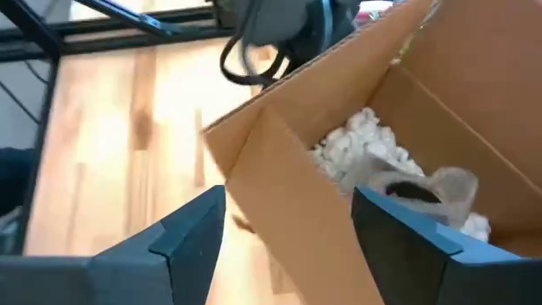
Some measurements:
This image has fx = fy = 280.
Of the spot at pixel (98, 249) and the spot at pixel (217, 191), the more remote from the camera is the spot at pixel (98, 249).
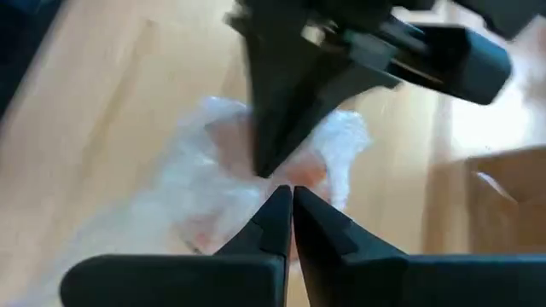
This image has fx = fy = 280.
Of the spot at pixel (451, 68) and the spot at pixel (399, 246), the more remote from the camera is the spot at pixel (399, 246).
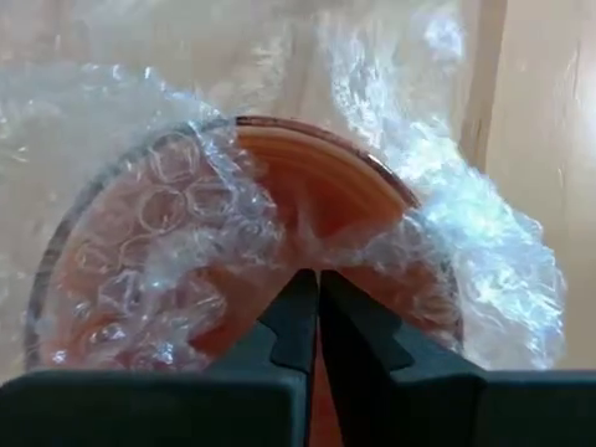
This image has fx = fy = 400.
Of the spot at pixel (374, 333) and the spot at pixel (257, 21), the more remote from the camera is the spot at pixel (257, 21).
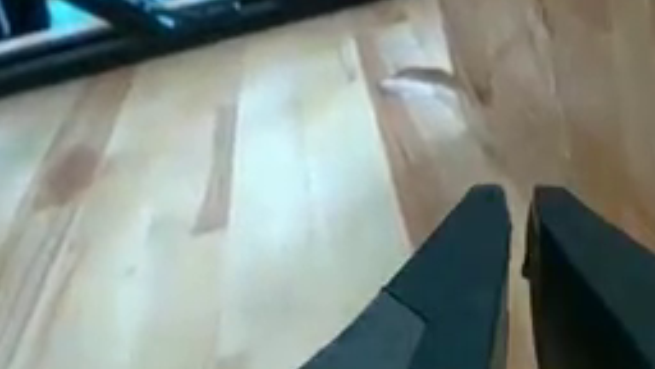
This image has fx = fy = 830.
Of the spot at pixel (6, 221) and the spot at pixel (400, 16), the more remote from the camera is the spot at pixel (400, 16).
